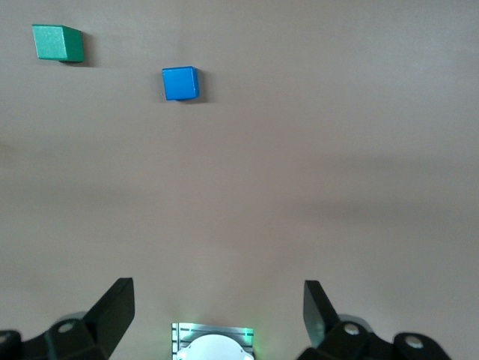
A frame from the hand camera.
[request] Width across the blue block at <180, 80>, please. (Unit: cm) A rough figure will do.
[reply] 5 centimetres.
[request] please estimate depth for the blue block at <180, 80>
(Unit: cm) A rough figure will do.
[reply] 47 centimetres.
